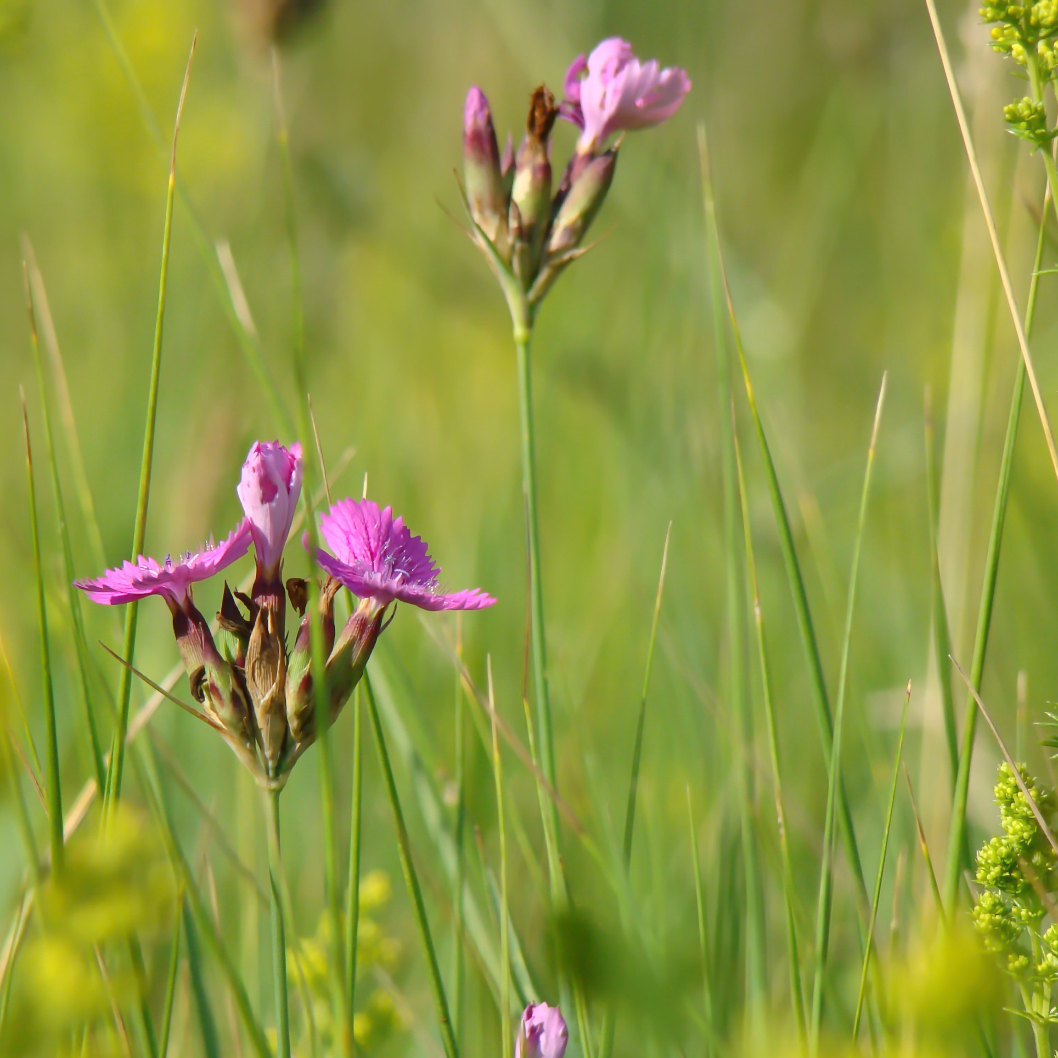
[request] Please determine how far apart the pink carnation flower at (x=385, y=559) and the flower head cluster at (x=257, y=613) are.
[reply] 1.5 centimetres
[request] distance camera the flower head cluster at (x=257, y=613)
[reply] 16.1 centimetres
